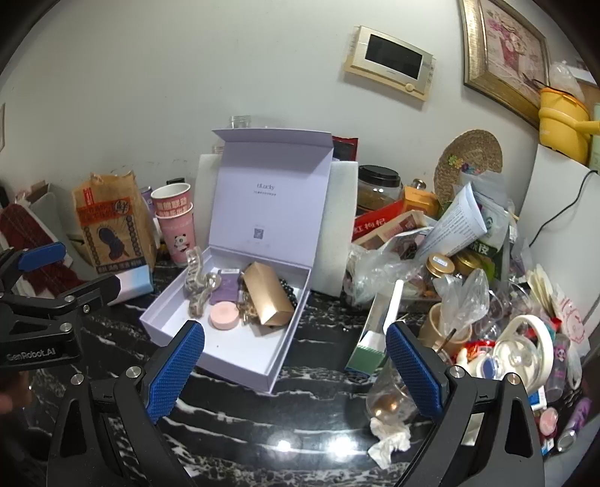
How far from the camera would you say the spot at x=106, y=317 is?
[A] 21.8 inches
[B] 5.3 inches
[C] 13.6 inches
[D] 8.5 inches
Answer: [C] 13.6 inches
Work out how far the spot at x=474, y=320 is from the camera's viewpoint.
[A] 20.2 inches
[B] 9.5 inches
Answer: [B] 9.5 inches
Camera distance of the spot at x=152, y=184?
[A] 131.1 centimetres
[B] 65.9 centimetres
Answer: [B] 65.9 centimetres
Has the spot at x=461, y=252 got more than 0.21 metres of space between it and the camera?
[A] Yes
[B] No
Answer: [A] Yes
